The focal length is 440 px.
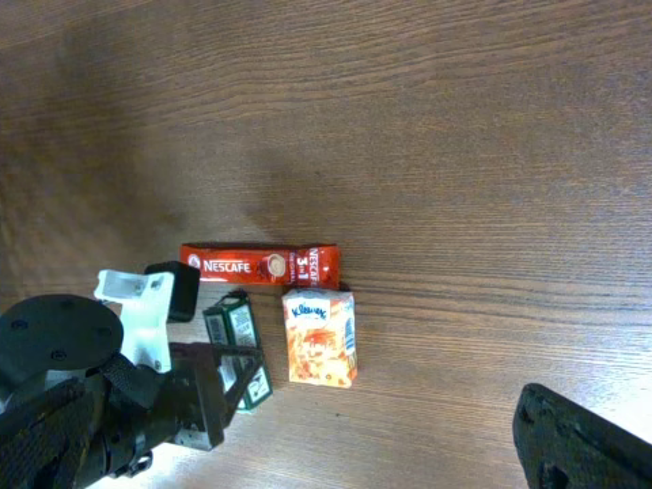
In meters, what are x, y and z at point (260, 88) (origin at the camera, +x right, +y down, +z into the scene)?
(-0.053, -0.124, 0.348)

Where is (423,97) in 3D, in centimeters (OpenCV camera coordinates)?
(6.7, -10.2, 30.8)

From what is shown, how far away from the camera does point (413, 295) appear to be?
0.339m

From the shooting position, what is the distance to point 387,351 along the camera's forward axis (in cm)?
35.5

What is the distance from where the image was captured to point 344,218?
0.345 meters

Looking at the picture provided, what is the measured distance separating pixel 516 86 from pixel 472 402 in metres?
0.228

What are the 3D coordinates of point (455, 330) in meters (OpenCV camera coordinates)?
(0.096, 0.064, 0.333)

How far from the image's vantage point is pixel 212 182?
0.380 meters

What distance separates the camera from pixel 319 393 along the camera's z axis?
386 millimetres

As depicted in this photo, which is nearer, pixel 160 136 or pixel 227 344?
pixel 227 344

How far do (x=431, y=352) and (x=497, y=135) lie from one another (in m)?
0.165

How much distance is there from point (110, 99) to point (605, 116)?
15.61 inches

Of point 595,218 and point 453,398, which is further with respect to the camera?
point 453,398

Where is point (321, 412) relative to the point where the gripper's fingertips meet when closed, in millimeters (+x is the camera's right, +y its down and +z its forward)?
(1, 114, 294)

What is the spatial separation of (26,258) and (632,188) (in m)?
0.576

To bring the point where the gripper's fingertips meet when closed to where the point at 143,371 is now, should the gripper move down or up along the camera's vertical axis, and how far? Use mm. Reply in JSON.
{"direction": "down", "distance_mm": 51}

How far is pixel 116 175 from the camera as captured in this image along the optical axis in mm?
417

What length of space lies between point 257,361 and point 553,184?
26.4 cm

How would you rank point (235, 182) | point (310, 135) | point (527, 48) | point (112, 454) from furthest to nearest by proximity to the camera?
point (235, 182), point (310, 135), point (527, 48), point (112, 454)

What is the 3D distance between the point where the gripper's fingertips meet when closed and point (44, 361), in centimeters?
15.7

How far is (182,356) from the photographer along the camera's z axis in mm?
298

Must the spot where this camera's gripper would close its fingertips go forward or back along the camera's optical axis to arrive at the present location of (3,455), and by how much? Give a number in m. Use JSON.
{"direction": "back", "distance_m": 0.029}

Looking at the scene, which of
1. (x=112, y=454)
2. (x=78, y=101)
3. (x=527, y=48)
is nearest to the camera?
(x=112, y=454)

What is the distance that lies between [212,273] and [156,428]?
14.2cm

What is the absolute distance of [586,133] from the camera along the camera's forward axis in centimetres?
28.0

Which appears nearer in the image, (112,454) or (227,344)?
(112,454)

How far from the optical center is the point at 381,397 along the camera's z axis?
14.41 inches
